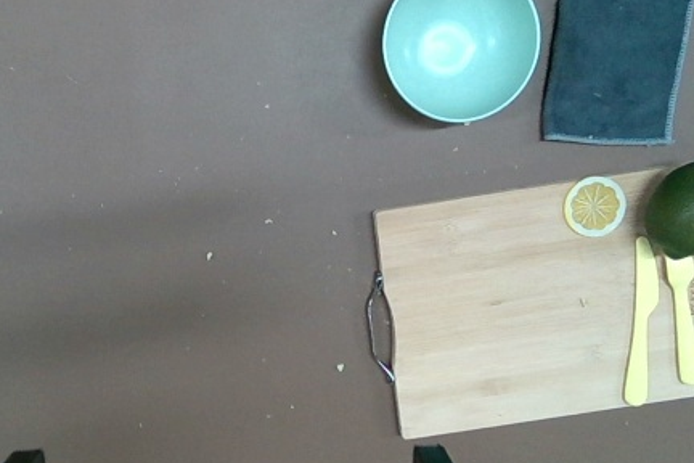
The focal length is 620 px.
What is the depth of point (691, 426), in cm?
63.2
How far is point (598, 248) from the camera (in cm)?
58.9
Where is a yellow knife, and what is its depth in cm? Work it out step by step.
Position in the image: (646, 272)
Edge pixels: (635, 405), (649, 244)
Span in the image = √((649 − 635)² + (405 − 244)²) = 162 px
Physical span ≈ 16.5 cm
Distance from the camera = focal length × physical span / span in the image = 620 × 16.5 / 162 = 63.1 cm
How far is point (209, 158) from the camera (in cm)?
58.3
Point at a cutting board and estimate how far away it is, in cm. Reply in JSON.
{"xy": [511, 304], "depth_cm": 59.8}
